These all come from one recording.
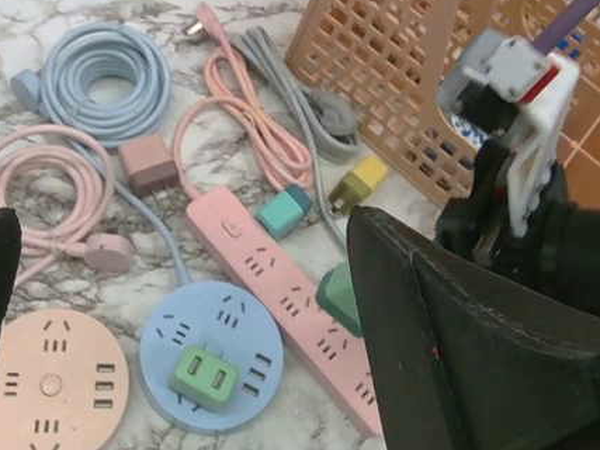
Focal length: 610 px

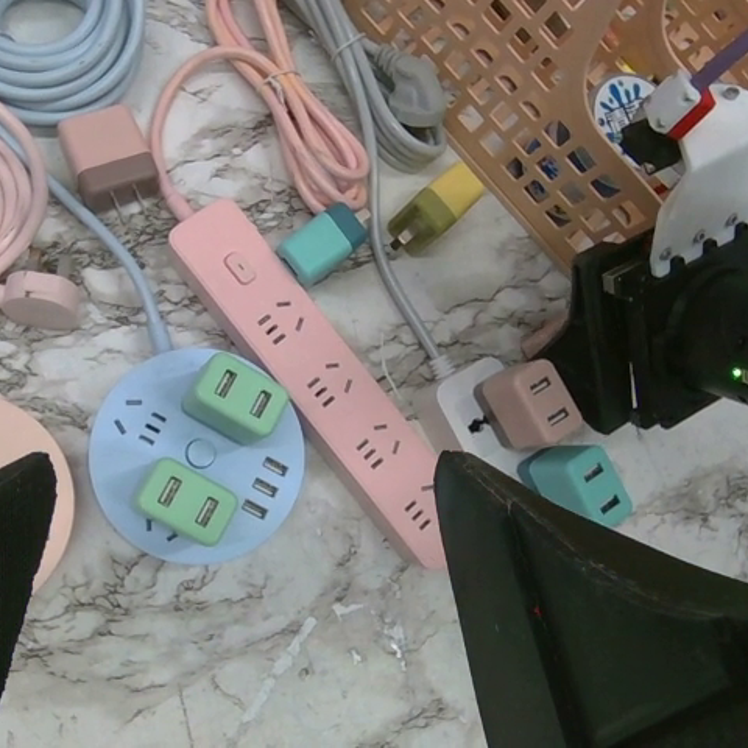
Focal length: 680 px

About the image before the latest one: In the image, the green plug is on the left.
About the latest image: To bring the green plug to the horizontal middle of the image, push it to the right.
